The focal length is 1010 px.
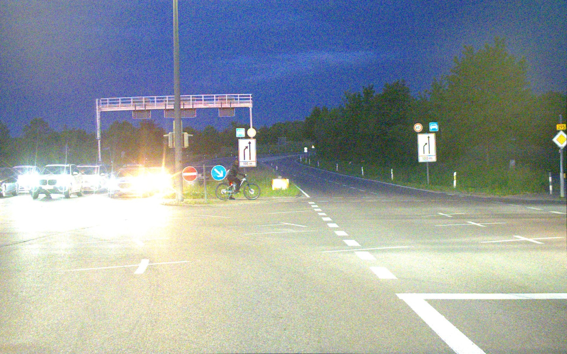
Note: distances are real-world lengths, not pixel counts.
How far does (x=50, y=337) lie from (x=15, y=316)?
1.47 m

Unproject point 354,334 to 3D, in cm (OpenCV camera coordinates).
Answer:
(67, 146, 924)

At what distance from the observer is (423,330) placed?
954 cm

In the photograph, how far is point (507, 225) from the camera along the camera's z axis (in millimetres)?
26040

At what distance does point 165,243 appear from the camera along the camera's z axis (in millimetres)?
20430

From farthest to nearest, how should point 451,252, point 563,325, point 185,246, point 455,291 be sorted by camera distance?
point 185,246 > point 451,252 > point 455,291 > point 563,325

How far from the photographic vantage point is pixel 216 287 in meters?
12.9

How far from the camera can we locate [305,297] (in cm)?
1201

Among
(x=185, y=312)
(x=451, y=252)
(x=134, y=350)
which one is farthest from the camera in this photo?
(x=451, y=252)

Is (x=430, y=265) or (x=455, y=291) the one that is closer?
(x=455, y=291)

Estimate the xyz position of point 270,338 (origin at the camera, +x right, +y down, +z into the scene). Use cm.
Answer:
(-10, 147, 907)

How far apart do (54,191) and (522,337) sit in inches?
1631

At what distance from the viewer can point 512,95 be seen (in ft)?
220

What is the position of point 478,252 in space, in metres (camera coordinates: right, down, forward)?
(3.53, 1.42, 18.15)

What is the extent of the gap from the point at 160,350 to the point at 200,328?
1.20m

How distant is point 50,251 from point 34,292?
245 inches

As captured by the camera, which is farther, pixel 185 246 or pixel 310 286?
pixel 185 246

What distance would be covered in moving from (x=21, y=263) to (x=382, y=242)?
765cm

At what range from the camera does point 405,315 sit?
10518 millimetres

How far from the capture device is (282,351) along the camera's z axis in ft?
27.7

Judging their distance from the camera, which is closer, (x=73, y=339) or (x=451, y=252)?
(x=73, y=339)

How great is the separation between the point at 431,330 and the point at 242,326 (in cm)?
180

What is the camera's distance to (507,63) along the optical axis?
68.4 metres
